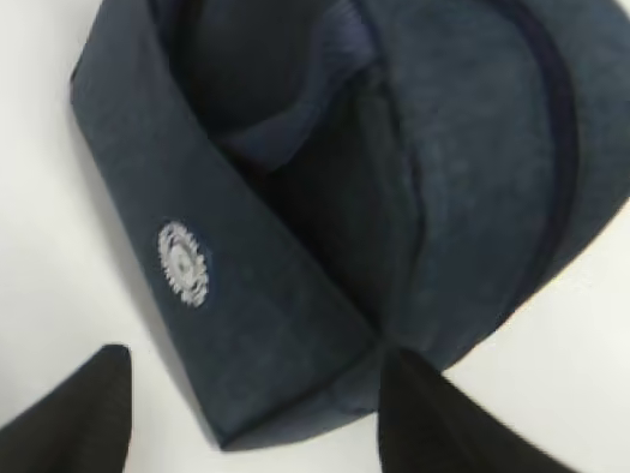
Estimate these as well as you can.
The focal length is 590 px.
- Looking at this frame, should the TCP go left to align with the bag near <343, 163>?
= No.
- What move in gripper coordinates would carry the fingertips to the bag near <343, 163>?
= Right: 2.2 centimeters, up: 3.3 centimeters, forward: 4.9 centimeters.
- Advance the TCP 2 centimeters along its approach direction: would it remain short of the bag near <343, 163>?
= Yes.
